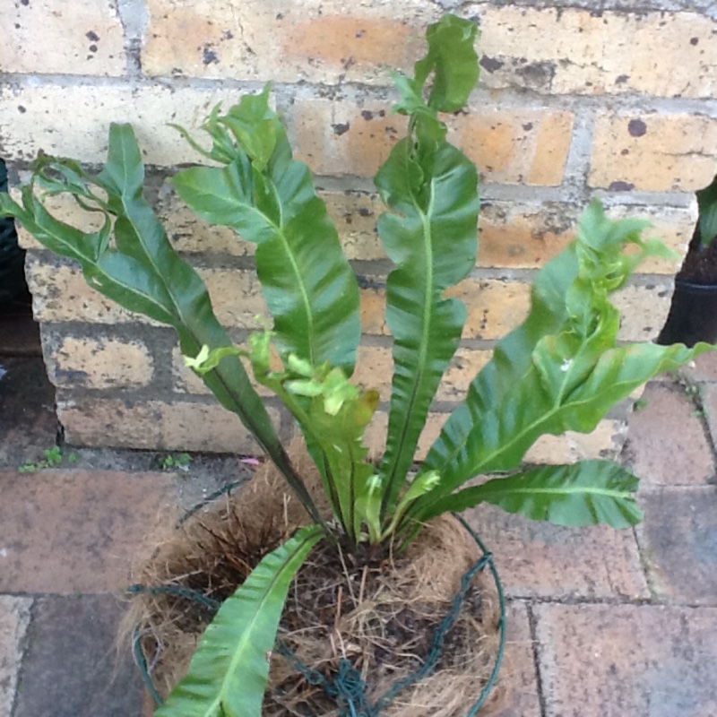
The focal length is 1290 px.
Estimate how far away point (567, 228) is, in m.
1.139
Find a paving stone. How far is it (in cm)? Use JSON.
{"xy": [559, 557], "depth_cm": 125.5}
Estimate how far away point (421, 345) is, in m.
1.026
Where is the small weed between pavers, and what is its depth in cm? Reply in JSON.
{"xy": [47, 461], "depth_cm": 131.2}
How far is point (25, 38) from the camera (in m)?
1.066
